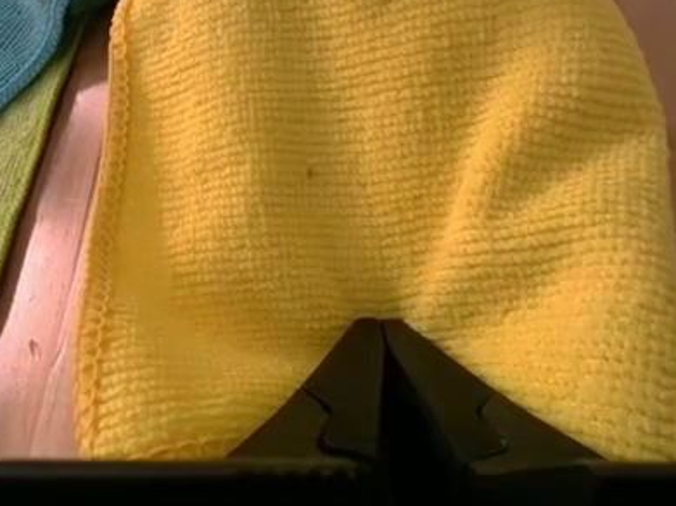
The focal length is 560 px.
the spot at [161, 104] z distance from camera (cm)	12.0
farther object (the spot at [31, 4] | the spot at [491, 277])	spot at [31, 4]
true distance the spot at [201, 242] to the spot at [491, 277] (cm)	5.5
